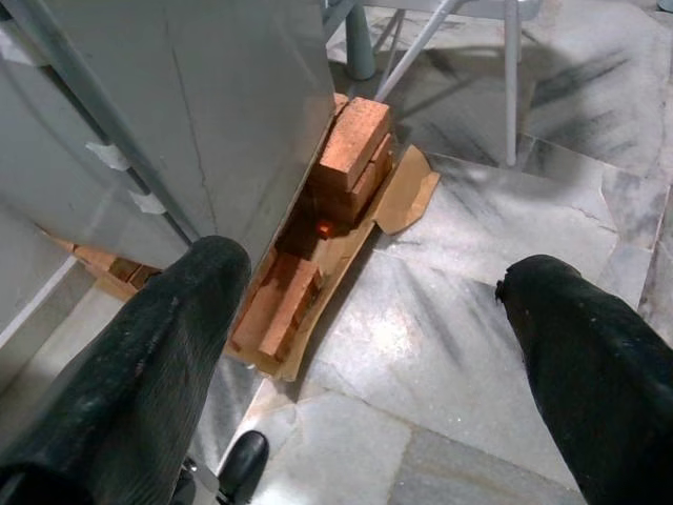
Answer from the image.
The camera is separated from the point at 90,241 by 74 centimeters.
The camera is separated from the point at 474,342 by 81 centimeters.
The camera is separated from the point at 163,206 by 49 centimeters.
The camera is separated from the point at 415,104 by 115 centimeters.
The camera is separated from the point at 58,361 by 91 centimeters.
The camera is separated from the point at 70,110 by 38 centimeters.
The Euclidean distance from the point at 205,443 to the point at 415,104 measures 94 centimeters.
